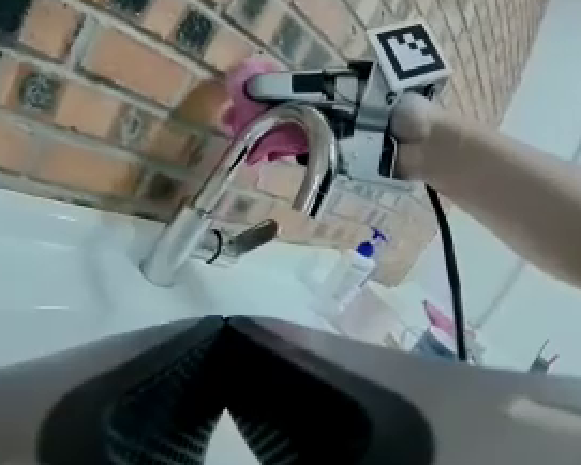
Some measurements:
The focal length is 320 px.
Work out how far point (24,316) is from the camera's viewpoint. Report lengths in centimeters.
22.7 cm

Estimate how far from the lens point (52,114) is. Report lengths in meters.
0.236 m

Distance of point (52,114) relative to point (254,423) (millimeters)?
301 mm

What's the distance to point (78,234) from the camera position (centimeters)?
31.1 cm

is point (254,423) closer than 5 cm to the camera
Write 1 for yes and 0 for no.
0

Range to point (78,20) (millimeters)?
198 mm

